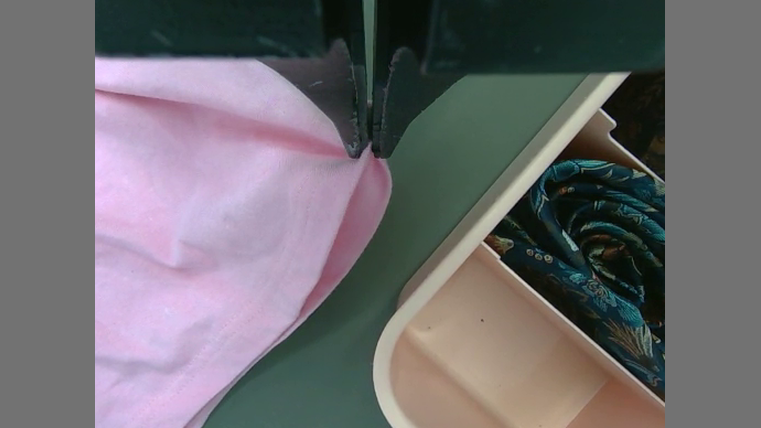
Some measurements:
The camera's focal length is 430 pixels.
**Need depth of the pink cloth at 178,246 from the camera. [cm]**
21.1 centimeters

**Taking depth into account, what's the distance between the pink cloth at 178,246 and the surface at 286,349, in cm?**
7.5 centimeters

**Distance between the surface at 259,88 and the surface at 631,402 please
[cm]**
22.5 centimeters

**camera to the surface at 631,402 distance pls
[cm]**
19.8 centimeters

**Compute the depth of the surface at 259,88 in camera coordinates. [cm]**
20.2 centimeters

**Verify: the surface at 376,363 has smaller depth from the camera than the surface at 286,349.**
Yes

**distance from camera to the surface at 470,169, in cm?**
22.0 centimeters

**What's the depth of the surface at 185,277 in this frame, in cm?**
21.4 centimeters

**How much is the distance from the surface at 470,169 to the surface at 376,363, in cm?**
11.6 centimeters

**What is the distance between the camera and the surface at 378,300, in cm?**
22.2 centimeters

